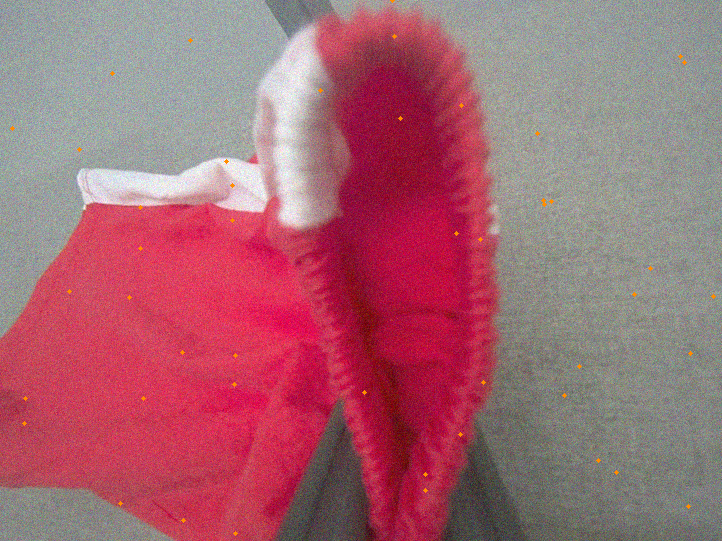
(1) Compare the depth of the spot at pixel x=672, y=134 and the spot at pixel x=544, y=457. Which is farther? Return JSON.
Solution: {"answer": "spot at pixel x=672, y=134"}
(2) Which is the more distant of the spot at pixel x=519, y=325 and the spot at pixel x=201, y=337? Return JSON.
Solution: {"answer": "spot at pixel x=201, y=337"}
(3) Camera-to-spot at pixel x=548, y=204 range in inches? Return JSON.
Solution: {"answer_in": 5.4}
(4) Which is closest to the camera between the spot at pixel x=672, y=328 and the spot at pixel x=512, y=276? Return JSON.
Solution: {"answer": "spot at pixel x=672, y=328"}
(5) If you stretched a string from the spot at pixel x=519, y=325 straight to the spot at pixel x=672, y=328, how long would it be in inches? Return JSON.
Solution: {"answer_in": 1.8}
